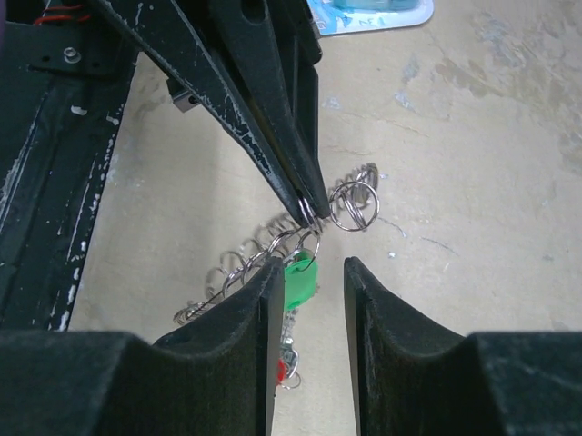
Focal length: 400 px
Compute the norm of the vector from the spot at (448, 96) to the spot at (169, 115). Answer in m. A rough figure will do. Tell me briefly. Looks like 0.26 m.
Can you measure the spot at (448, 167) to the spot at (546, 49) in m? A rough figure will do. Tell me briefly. Around 0.21 m.
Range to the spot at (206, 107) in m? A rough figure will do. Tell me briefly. Maybe 0.15 m.
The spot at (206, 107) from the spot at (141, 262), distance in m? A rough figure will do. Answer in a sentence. It comes to 0.19 m.
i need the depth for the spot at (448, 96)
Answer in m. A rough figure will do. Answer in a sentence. That's 0.38 m.
